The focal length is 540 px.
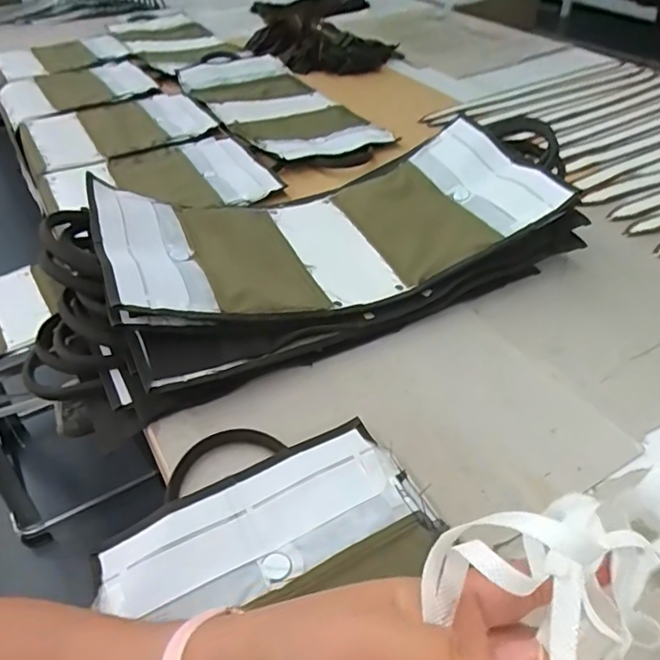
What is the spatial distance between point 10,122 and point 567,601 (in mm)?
1322

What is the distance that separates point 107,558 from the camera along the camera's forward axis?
0.396 m

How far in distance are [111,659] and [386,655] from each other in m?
0.137

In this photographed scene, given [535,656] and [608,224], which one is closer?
[535,656]

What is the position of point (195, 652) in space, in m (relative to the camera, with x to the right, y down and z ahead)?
(-0.054, 0.129, 0.216)

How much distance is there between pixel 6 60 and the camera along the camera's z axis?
167.2 cm

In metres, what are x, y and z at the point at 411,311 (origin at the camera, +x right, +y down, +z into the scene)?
(0.088, -0.020, 0.587)

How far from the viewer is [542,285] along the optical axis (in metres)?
0.641

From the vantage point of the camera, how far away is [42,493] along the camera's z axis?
146.4cm

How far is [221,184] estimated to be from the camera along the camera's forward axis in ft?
2.793

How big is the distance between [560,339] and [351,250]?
0.826 feet

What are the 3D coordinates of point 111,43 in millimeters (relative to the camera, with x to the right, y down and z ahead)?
(-618, -812, 1530)

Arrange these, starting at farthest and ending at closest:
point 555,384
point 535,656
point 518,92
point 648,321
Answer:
point 518,92
point 648,321
point 555,384
point 535,656

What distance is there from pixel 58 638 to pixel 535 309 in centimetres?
53.6

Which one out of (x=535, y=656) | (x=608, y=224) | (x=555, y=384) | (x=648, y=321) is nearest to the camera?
(x=535, y=656)

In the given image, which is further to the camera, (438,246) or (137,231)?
(438,246)

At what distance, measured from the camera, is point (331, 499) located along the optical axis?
1.390 ft

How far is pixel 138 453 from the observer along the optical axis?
1466 millimetres

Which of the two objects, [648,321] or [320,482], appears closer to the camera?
[320,482]

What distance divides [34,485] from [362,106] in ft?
4.198

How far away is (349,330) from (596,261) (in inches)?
12.87

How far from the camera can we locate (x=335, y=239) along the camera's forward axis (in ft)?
2.144

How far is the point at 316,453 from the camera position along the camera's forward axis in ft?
1.486
